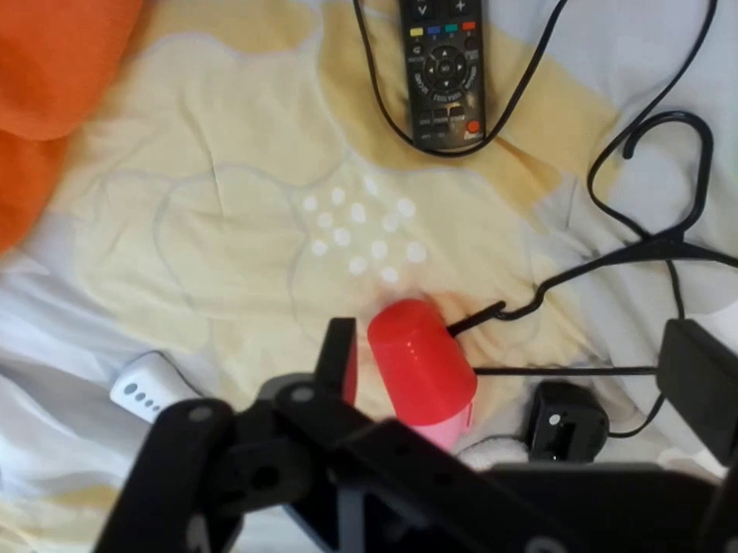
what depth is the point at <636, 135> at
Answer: 0.364 m.
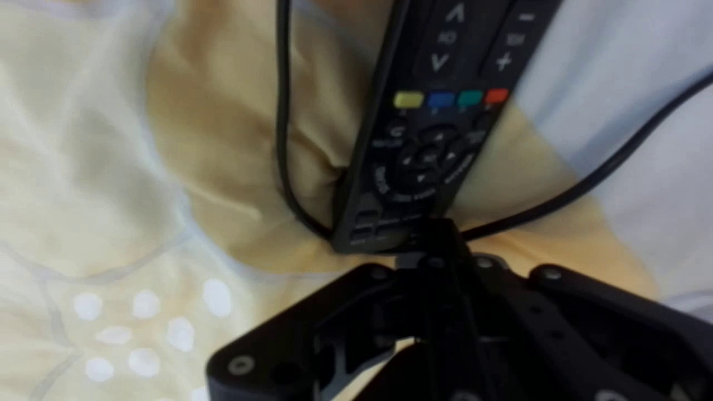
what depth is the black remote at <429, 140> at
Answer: 0.119 m.
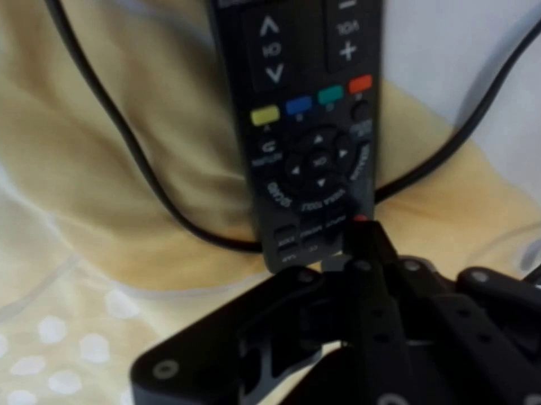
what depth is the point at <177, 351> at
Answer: 0.090 m.
